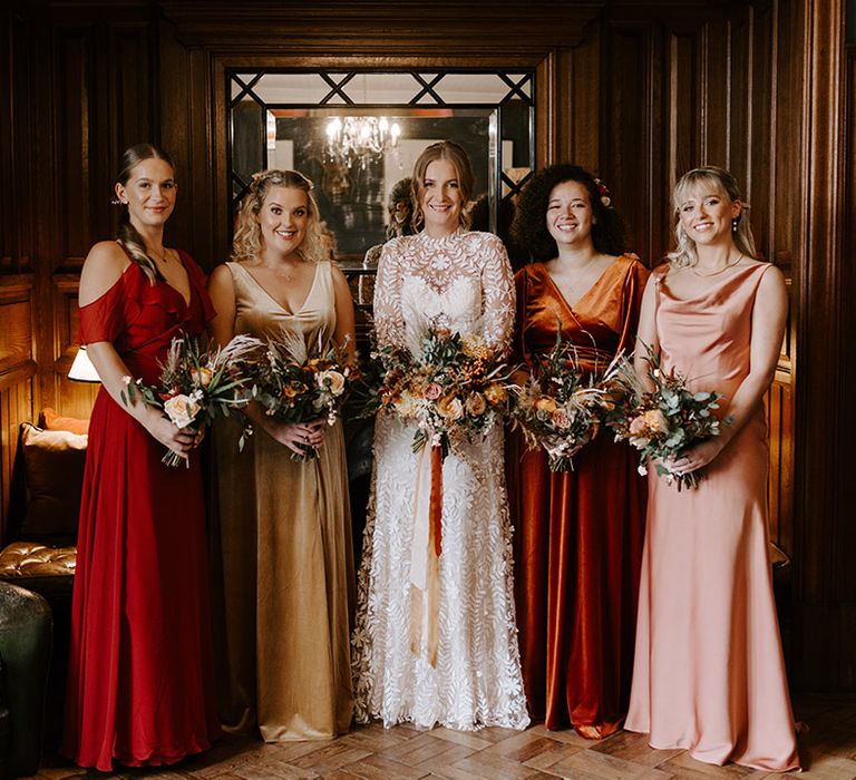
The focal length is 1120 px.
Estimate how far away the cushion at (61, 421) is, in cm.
457.4
